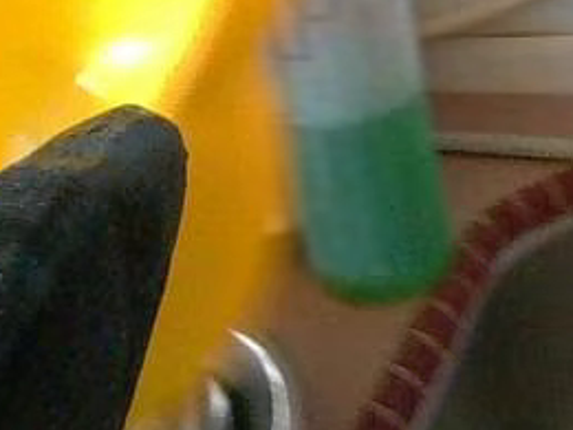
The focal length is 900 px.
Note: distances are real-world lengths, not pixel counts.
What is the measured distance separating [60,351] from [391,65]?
0.257 meters

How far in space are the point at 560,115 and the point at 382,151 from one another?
0.552 ft

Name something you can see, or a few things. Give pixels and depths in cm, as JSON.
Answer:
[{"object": "green soap bottle", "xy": [349, 122], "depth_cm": 32.2}]

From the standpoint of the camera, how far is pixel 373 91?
0.316 meters

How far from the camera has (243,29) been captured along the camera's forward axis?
139 millimetres

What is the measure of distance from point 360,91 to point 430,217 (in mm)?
67

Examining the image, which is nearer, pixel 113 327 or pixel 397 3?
pixel 113 327

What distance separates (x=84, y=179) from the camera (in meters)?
0.082

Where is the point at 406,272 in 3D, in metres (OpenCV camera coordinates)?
(0.048, 0.022, 0.357)

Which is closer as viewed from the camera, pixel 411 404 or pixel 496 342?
pixel 411 404

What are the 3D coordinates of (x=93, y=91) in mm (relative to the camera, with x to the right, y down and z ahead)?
(-43, -28, 204)

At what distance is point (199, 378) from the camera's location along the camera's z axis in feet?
0.577

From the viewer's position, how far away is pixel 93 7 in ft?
0.634

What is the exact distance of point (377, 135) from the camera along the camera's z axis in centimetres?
32.6

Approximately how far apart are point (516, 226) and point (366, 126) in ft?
0.369

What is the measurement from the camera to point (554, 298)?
1.322 feet

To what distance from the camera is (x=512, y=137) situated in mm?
430
